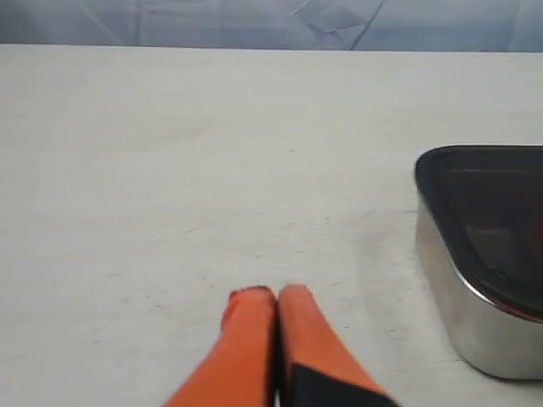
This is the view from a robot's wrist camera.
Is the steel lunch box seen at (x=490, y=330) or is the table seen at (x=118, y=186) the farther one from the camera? table
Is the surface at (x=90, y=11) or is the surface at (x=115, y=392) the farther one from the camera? surface at (x=90, y=11)
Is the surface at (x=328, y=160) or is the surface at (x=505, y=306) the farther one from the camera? surface at (x=328, y=160)
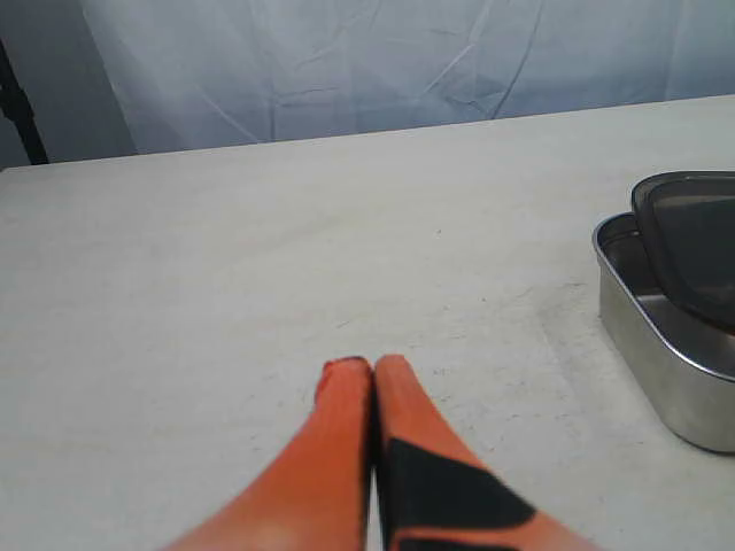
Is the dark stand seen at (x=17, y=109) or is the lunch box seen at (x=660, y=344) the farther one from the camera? dark stand
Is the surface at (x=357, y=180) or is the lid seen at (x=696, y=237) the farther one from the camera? surface at (x=357, y=180)
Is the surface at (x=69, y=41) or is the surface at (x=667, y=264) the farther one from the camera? surface at (x=69, y=41)
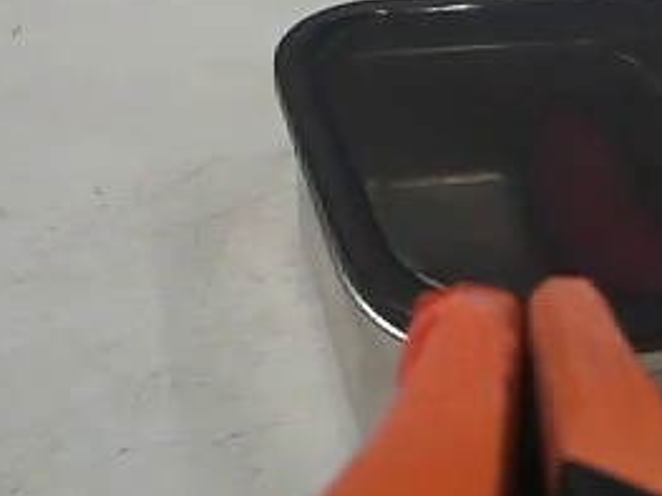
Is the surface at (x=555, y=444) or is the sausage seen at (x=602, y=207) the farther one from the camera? sausage seen at (x=602, y=207)
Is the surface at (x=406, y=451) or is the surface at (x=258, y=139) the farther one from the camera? surface at (x=258, y=139)
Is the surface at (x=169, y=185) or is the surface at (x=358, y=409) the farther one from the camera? surface at (x=169, y=185)
